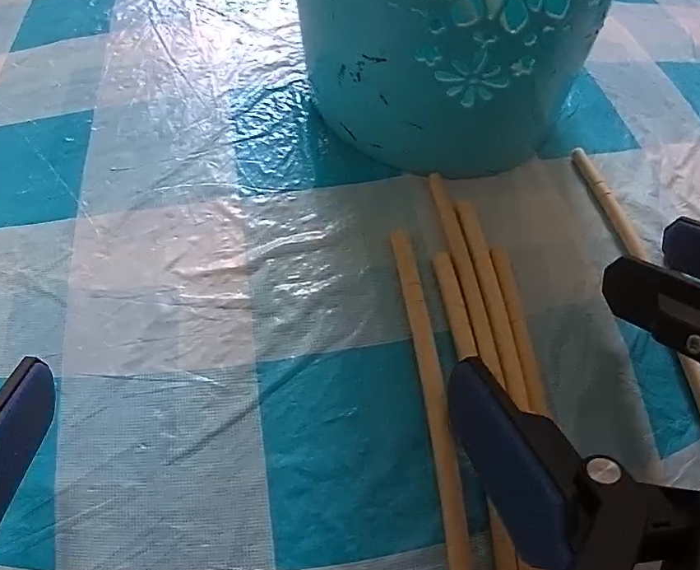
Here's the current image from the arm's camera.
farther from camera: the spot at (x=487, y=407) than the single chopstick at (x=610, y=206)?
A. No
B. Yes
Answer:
A.
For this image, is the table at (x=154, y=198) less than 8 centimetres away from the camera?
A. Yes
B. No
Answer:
B.
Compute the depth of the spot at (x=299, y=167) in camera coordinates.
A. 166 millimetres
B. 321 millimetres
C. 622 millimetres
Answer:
A.
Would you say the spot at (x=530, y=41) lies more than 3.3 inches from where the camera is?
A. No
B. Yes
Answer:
B.
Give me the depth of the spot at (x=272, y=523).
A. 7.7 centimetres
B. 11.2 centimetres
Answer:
B.
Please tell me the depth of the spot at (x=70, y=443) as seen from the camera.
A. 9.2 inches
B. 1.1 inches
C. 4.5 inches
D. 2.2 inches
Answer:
C.
